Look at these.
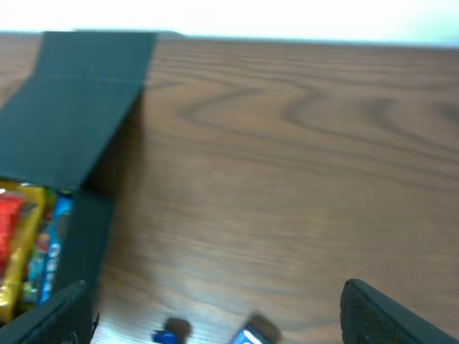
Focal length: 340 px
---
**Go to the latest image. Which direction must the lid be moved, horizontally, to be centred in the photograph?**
right

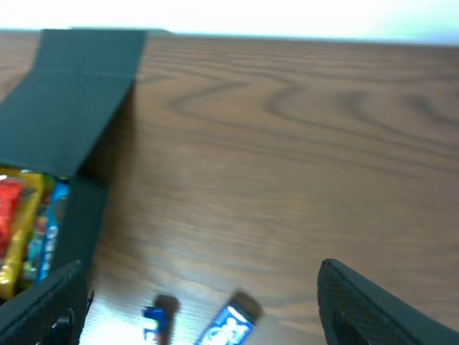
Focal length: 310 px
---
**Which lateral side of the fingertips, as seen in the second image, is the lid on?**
left

